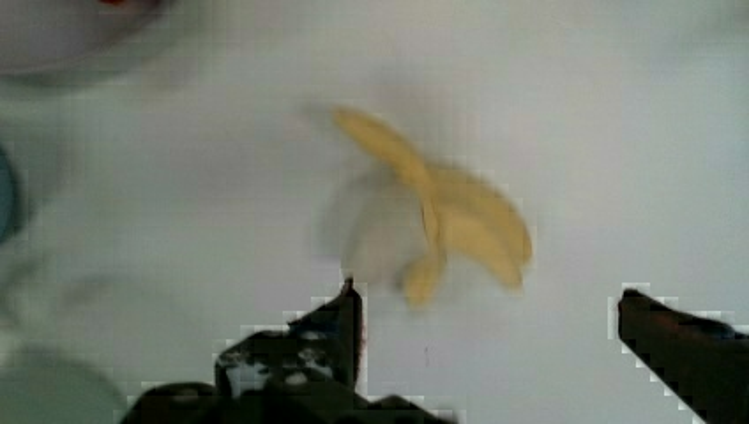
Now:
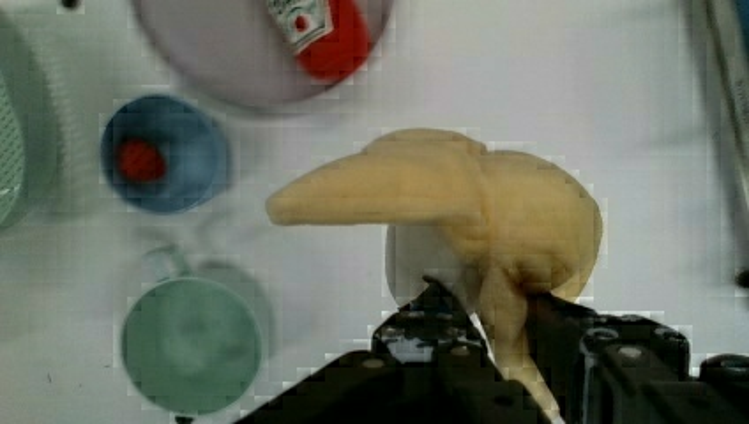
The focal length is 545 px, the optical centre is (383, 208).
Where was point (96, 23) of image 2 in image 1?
out of view
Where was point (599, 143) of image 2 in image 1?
out of view
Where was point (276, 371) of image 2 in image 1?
out of view
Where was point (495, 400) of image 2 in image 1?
on the gripper
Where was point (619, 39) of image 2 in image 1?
out of view
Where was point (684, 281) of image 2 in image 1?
out of view
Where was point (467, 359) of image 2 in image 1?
on the gripper
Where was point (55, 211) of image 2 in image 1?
out of view
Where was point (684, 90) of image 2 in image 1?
out of view
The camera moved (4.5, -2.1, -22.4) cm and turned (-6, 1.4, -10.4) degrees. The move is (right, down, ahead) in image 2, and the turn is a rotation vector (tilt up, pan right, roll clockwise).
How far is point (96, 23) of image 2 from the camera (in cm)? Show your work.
Same point in image 1: out of view, so can't triangulate
Estimated depth ≈ 53.7 cm
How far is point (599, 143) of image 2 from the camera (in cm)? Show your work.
Same point in image 1: out of view, so can't triangulate
Estimated depth ≈ 53.2 cm
